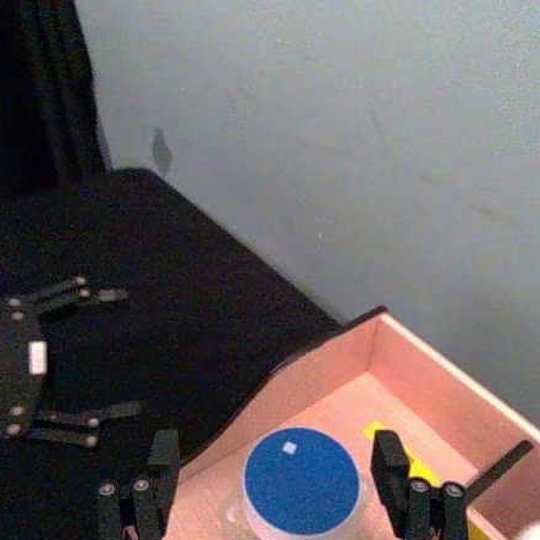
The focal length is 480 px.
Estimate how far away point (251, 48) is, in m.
0.441
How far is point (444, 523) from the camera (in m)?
0.126
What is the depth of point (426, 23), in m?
0.294
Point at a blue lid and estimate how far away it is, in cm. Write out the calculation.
Location: (301, 479)
Edge pixels: (261, 441), (341, 521)
Size in pixels = sqrt((341 - 261)^2 + (521 - 441)^2) = 113 px
True size: about 5.0 cm
Distance = focal length * true size / size in pixels = 480 * 5.0 / 113 = 21.2 cm
